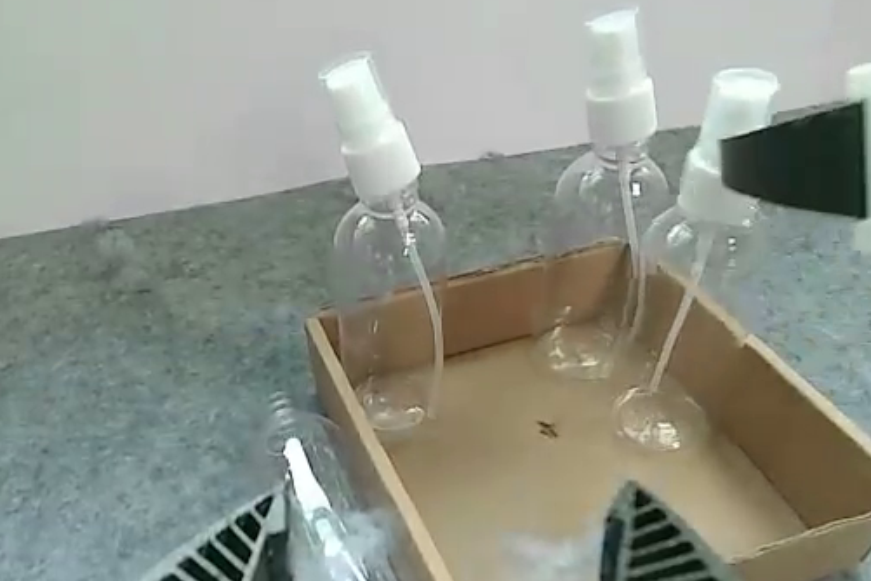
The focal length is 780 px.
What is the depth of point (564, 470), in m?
0.304
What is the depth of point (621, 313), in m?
0.331
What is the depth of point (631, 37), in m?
0.253
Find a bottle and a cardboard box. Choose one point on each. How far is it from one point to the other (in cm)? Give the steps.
Bottle: at (388, 275), depth ≈ 28.2 cm
Cardboard box: at (518, 463), depth ≈ 30.8 cm
Offset in the image plane ≈ 8.8 cm
Depth offset = 30.8 - 28.2 = 2.6 cm
Distance = sqrt(offset in the image plane^2 + depth offset^2) = sqrt(8.8^2 + 2.6^2) = 9.2 cm
